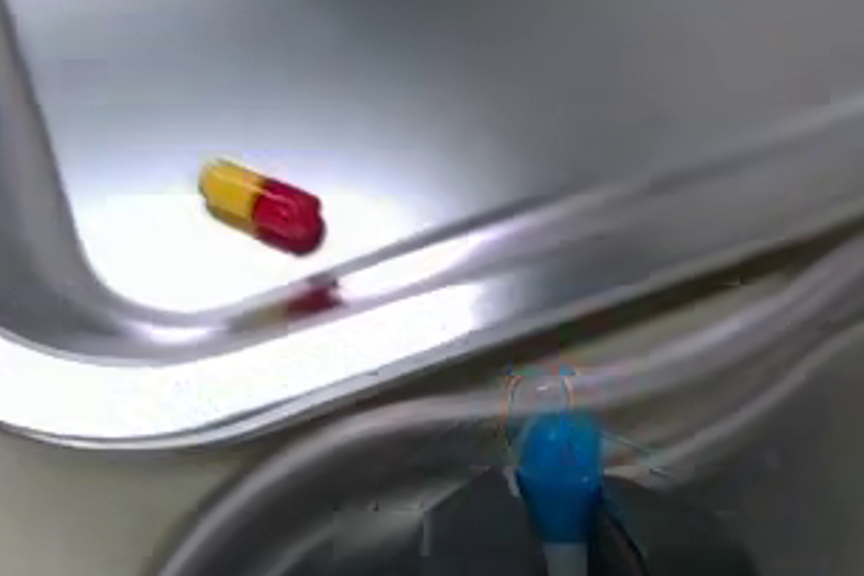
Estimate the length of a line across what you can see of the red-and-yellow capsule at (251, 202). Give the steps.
Actual size ~ 2.1 cm
Edge pixels: (200, 182), (323, 231)
Apparent size = sqrt((323 - 200)**2 + (231 - 182)**2) = 132 px
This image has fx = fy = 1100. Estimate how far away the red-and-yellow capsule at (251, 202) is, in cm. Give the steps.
Depth = focal length * actual size / apparent size = 1100 * 2.1 / 132 = 17.5 cm
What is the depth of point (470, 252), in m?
0.175
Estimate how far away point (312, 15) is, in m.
0.194
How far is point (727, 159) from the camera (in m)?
0.180
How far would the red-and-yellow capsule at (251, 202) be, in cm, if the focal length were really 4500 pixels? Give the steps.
Depth = focal length * actual size / apparent size = 4500 * 2.1 / 132 = 71.6 cm
